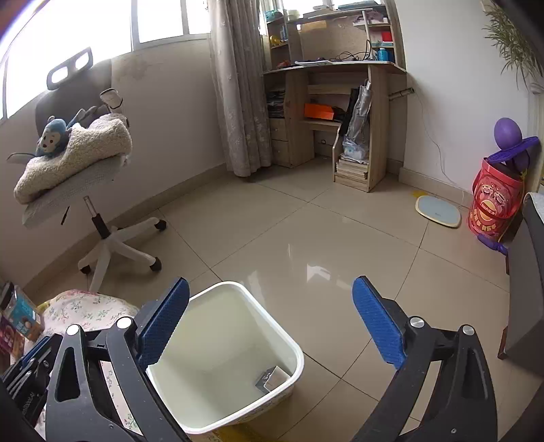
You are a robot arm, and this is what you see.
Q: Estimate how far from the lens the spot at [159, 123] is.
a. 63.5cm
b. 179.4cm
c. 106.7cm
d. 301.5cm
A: c.
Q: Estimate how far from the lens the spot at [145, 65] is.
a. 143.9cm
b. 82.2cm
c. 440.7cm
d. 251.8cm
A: b.
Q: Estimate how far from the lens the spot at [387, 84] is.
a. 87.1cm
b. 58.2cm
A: a.
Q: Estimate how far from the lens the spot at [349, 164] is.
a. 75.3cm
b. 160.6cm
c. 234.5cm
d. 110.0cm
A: d.
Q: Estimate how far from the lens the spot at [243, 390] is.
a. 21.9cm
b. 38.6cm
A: b.
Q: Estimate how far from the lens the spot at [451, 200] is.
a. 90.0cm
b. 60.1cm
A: a.
